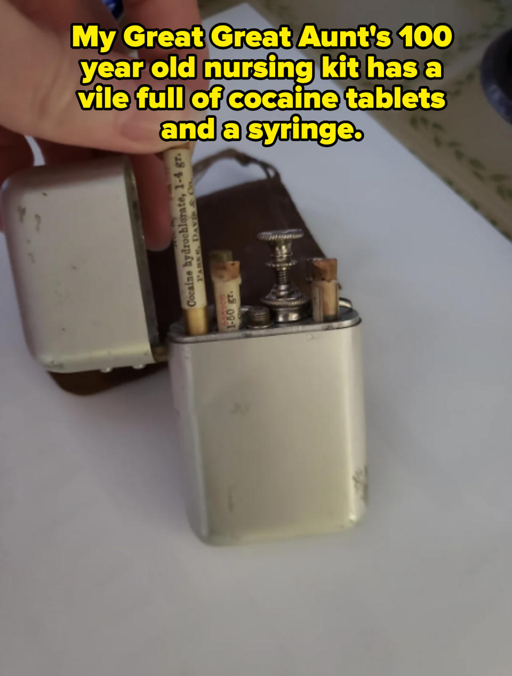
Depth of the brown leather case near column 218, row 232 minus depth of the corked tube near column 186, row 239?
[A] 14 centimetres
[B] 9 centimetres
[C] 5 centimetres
[C] 5 centimetres
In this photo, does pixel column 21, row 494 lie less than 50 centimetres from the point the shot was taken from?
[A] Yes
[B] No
[A] Yes
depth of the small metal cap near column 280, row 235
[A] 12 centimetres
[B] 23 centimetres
[B] 23 centimetres
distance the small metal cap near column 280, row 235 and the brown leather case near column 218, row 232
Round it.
5 centimetres.
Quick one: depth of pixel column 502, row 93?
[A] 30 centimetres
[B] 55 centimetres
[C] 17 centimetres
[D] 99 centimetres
[A] 30 centimetres
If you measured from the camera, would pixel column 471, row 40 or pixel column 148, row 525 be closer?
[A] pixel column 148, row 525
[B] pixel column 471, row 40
[A] pixel column 148, row 525
